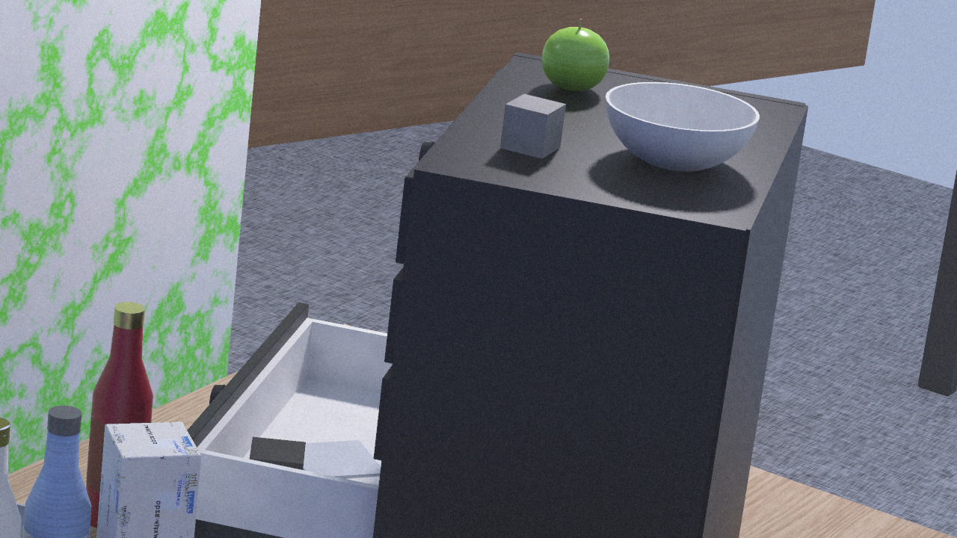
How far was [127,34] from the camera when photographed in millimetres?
3286

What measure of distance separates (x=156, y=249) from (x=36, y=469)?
475 mm

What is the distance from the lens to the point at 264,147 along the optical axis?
692.3 cm

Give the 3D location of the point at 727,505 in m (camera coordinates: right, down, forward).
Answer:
(0.241, 0.229, 2.821)

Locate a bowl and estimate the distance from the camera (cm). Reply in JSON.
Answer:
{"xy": [679, 124], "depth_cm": 270.6}

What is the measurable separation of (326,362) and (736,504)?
46.0 cm

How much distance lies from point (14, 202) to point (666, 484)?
94.3 cm

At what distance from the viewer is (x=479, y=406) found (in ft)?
8.57

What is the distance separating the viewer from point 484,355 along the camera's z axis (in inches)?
102.15

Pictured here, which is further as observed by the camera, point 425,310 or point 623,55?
point 623,55

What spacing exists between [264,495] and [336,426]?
26.5cm

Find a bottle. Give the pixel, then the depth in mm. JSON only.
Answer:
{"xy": [59, 483], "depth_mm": 2634}

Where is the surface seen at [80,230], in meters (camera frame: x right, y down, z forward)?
(-0.452, -0.044, 3.315)

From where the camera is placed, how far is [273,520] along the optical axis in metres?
2.72

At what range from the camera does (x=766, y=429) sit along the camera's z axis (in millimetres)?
5671

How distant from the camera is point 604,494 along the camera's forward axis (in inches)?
102.79

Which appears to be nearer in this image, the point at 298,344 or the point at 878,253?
the point at 298,344

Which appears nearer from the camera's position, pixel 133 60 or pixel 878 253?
pixel 133 60

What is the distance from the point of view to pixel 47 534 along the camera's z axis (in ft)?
8.66
